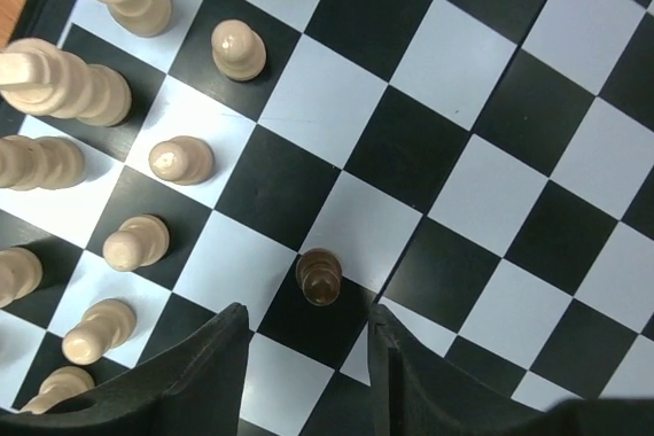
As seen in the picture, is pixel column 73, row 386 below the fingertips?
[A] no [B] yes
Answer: [B]
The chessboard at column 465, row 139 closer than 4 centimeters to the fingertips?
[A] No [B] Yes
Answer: [A]
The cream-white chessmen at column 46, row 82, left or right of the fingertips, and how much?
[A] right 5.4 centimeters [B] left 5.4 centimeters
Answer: [B]
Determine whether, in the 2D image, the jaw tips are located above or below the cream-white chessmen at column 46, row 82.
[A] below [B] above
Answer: [A]
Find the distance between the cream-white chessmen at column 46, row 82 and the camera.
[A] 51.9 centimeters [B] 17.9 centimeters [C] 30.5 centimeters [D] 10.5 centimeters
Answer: [D]
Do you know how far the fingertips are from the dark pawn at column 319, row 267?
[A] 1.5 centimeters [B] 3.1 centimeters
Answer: [A]
